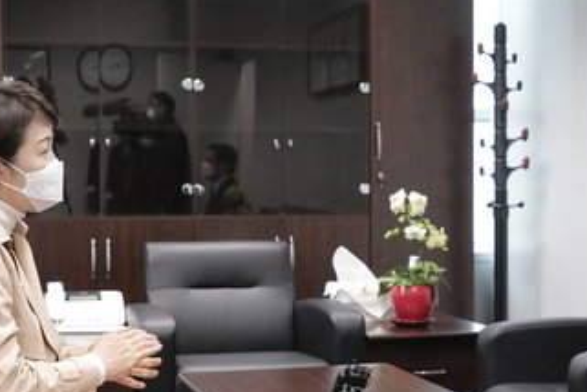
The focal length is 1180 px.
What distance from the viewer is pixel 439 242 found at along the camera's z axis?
16.0 feet

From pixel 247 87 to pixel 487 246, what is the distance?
1680 mm

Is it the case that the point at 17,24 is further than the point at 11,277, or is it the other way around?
the point at 17,24

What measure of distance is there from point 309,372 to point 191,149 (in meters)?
2.12

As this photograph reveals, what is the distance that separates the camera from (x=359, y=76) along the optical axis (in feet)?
18.5

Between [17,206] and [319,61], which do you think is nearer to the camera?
[17,206]

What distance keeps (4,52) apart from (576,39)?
8.63 feet

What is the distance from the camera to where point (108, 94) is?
5.33 metres

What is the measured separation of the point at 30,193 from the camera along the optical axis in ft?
8.58

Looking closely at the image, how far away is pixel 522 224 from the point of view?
612 cm

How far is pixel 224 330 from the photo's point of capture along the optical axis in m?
4.76

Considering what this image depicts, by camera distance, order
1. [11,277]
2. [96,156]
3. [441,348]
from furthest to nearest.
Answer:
[96,156] > [441,348] > [11,277]

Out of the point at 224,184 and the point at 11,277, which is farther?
the point at 224,184

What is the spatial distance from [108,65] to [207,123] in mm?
521

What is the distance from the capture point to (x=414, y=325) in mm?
4691

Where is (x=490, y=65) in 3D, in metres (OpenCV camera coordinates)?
(1.03, -0.68, 6.17)

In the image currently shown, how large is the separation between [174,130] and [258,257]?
0.84 m

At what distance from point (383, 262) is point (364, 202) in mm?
300

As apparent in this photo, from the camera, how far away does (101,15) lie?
5325 mm

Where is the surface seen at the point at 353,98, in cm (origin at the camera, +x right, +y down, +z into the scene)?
(29, -47, 563)

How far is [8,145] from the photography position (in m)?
2.54

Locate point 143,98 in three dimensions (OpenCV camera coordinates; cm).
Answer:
(-68, -44, 538)

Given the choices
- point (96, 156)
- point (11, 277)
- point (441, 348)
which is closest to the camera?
point (11, 277)
